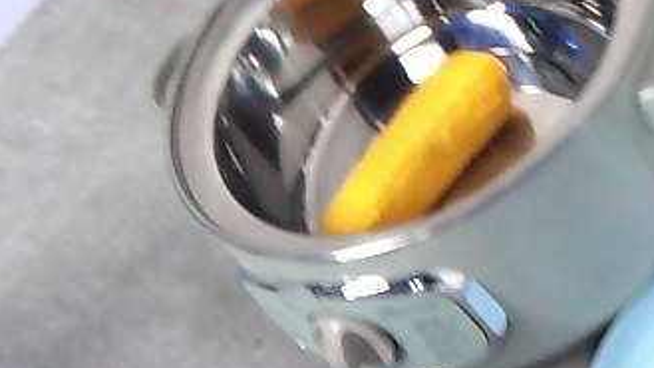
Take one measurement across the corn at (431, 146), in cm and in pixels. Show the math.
Physical size ≈ 4.4 cm
Edge pixels: (392, 118), (464, 170)
Size in the image = sqrt((464 - 392)^2 + (170 - 118)^2) = 89 px
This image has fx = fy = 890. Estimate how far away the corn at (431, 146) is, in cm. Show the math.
Distance from the camera = focal length * physical size / size in the image = 890 * 4.4 / 89 = 44.0 cm
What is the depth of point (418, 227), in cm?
33.8
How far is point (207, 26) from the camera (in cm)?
45.8
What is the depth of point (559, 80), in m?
0.48
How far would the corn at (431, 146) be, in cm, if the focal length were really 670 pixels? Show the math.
Distance from the camera = focal length * physical size / size in the image = 670 * 4.4 / 89 = 33.1 cm
